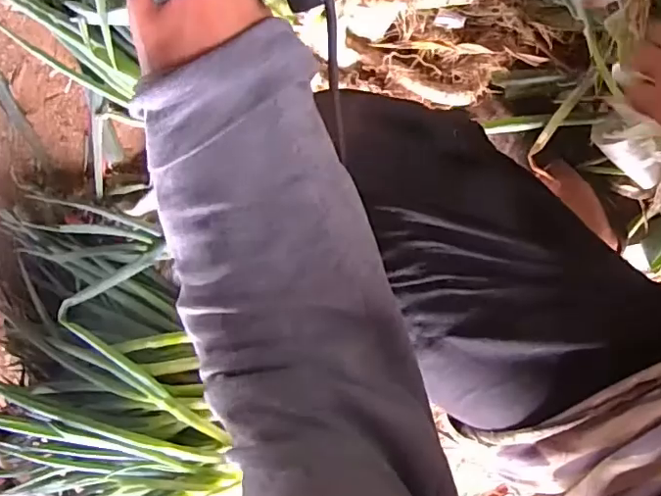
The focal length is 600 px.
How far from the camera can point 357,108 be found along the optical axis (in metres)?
0.35

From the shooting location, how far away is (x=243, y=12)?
25.0 cm

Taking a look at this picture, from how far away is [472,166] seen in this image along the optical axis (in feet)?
1.20

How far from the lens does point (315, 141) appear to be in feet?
0.93

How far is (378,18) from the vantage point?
616 mm

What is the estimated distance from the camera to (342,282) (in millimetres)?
285

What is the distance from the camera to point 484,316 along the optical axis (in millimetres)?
339

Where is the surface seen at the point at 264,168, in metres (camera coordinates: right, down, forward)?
(-0.030, -0.034, 0.264)

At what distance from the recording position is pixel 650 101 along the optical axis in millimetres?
347

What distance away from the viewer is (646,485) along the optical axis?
0.33 metres

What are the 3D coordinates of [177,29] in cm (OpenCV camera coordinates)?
(-7.0, -8.7, 24.1)
